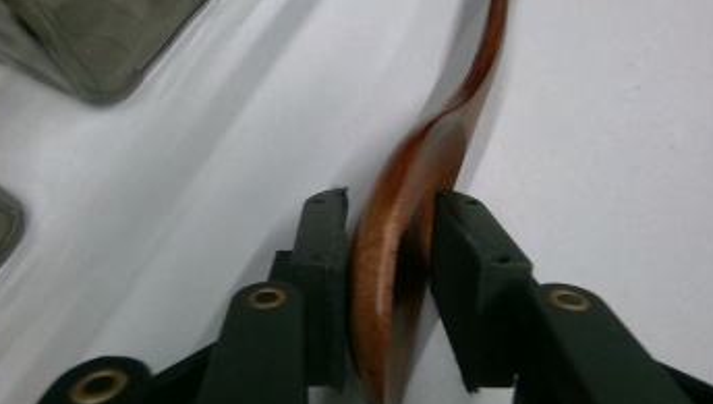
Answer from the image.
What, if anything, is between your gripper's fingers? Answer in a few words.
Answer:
a brown wooden spoon
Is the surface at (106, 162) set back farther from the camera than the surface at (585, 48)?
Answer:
No
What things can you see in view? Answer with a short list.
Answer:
wooden spoon, black gripper fingers, parts of two grey-green objects, white surface
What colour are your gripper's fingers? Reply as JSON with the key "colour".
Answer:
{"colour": "black"}
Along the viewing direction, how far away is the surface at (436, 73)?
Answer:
14.0 centimetres
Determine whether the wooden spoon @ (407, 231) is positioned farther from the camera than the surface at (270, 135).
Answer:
No
